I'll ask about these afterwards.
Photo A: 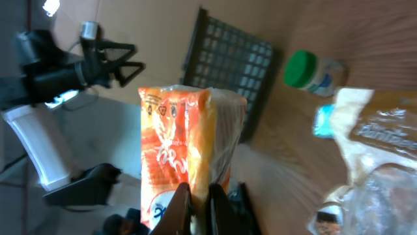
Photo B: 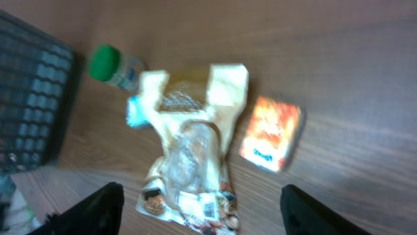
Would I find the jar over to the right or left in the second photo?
left
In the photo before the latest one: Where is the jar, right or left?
right
